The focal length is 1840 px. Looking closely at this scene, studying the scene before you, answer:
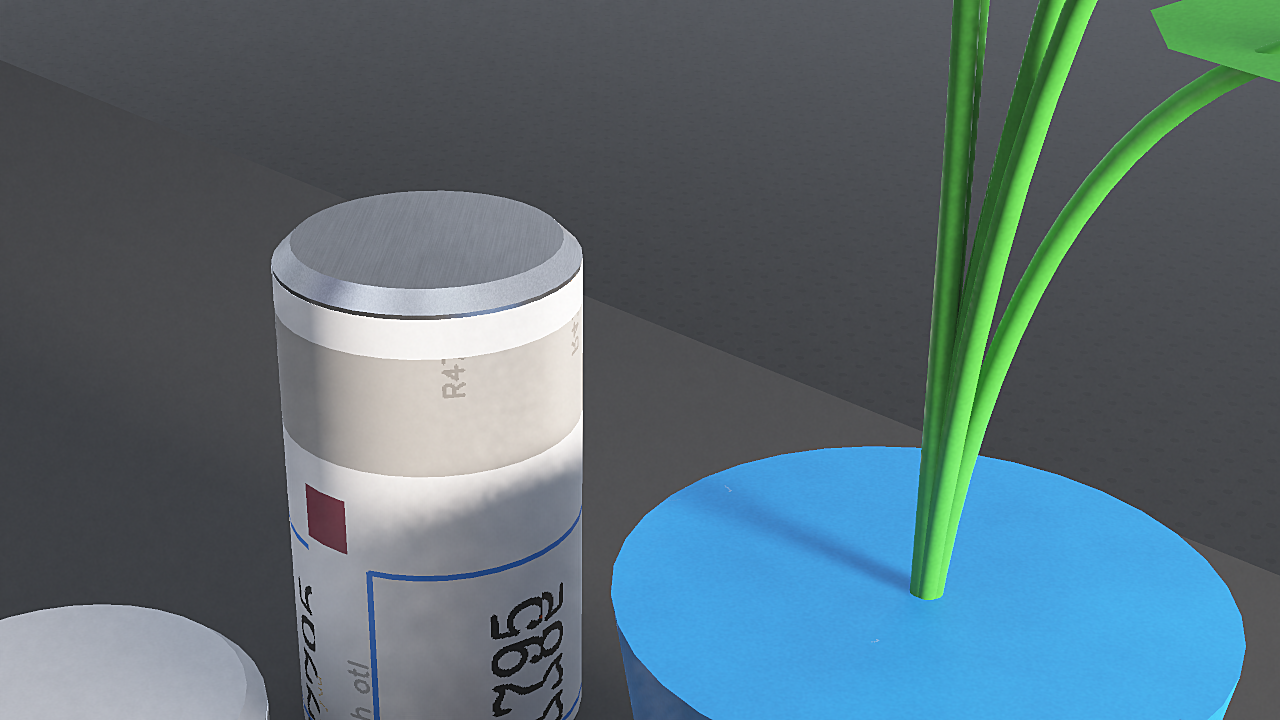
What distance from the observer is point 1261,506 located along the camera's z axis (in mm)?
2297

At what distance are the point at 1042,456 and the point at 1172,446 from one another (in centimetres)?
18.2

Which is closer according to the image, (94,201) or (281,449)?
(281,449)

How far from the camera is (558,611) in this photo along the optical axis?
16.22 inches

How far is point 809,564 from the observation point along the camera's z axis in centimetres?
32.3

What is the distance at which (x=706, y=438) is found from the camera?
57.6cm

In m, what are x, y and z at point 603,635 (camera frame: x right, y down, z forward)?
(-0.009, 0.071, 0.475)

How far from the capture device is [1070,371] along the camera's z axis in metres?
2.649

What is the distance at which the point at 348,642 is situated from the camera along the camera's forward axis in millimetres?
402

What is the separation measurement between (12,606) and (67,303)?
0.671ft

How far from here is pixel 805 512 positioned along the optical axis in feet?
1.116

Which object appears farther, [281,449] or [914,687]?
[281,449]

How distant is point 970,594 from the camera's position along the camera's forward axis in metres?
0.315

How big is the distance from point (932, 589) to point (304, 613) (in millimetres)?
161

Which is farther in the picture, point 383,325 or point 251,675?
point 251,675

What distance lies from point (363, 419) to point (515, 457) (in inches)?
1.29

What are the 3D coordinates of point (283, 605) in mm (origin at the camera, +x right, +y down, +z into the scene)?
(-94, 65, 485)
